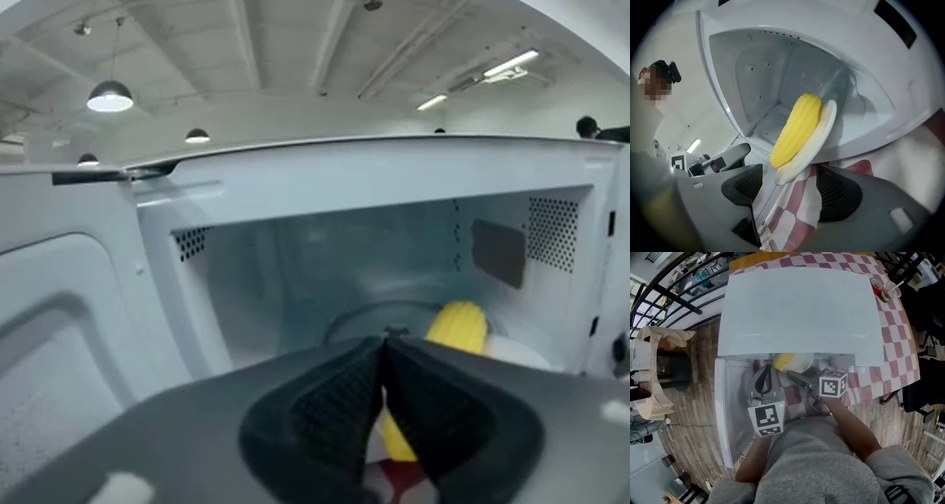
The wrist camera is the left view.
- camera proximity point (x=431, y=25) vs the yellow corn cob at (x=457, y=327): the yellow corn cob at (x=457, y=327)
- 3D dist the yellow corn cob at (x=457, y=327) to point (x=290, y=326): 0.221 m
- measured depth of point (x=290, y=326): 0.343 m
